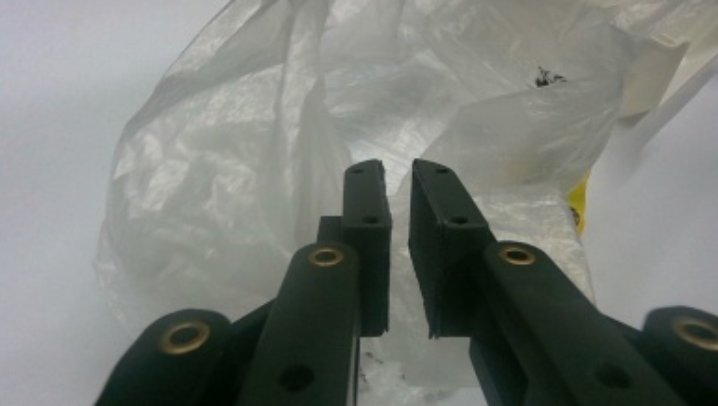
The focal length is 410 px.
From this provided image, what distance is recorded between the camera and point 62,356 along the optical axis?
0.512 feet

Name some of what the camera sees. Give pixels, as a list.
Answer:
- plastic bag (254, 151)

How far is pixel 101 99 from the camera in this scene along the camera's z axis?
0.248 metres

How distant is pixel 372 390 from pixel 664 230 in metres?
0.238

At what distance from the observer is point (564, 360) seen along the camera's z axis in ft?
0.166

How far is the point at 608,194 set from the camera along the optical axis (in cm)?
28.3

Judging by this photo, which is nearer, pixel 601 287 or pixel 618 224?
pixel 601 287

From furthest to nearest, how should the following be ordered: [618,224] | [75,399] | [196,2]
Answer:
[196,2]
[618,224]
[75,399]

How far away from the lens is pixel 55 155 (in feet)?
0.706

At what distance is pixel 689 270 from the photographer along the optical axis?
25.1 cm

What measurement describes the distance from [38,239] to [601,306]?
28.5 cm

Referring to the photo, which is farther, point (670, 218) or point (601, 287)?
point (670, 218)

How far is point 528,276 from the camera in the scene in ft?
0.223

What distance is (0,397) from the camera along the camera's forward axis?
14.5 cm

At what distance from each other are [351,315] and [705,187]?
14.74 inches

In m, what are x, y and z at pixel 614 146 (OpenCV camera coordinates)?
(0.208, -0.046, 0.322)

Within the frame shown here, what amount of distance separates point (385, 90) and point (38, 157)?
0.196 metres

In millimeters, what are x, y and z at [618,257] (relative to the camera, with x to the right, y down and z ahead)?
(162, 34, 246)
